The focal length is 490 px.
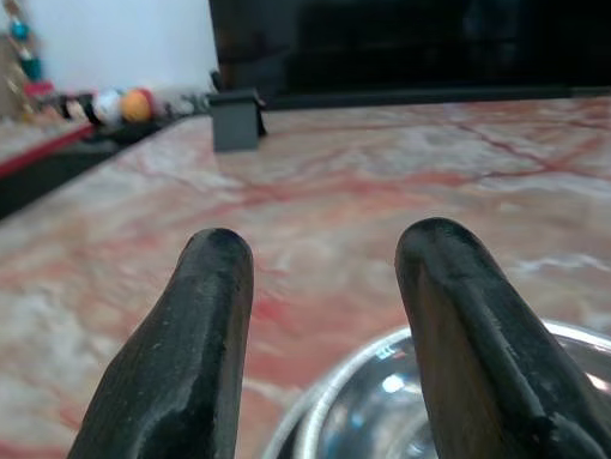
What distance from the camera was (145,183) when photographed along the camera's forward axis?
598 millimetres

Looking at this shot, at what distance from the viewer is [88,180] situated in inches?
25.19

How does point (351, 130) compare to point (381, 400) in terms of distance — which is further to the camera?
point (351, 130)

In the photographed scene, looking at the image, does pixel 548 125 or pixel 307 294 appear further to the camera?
pixel 548 125

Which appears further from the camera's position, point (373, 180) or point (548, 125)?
point (548, 125)

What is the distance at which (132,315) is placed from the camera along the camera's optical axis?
0.34 metres

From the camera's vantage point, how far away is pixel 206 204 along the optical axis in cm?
51.8

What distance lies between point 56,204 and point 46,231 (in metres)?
0.08

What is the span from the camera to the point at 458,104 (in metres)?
0.81

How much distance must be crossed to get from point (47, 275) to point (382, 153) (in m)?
0.40

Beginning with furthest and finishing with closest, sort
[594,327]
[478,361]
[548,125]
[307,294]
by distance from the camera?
[548,125] → [307,294] → [594,327] → [478,361]

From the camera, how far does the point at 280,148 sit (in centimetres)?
68.0

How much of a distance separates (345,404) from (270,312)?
0.440 feet

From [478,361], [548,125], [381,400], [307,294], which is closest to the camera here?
[478,361]

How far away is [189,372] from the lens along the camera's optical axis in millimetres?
60

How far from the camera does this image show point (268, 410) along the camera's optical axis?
9.95 inches

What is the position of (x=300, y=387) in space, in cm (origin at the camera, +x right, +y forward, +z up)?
(-0.3, 26.5, -8.5)

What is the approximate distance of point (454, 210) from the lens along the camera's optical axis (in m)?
0.44

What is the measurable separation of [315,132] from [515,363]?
69.4 centimetres

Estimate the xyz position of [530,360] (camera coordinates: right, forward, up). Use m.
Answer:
(0.029, 0.063, -0.017)

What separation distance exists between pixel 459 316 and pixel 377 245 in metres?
0.33

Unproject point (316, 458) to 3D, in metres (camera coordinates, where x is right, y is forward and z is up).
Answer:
(0.004, 0.174, -0.081)

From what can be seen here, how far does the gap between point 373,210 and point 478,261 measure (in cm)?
37.8
